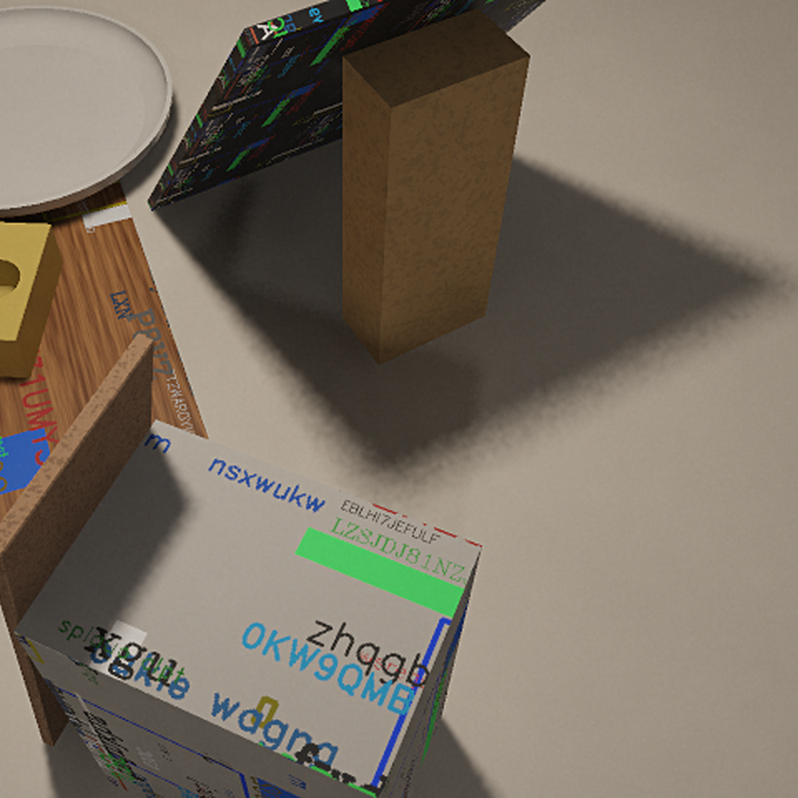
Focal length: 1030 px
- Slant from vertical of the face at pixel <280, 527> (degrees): 90°
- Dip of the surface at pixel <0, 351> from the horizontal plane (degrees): 90°
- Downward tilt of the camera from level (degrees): 54°
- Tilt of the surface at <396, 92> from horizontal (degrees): 0°
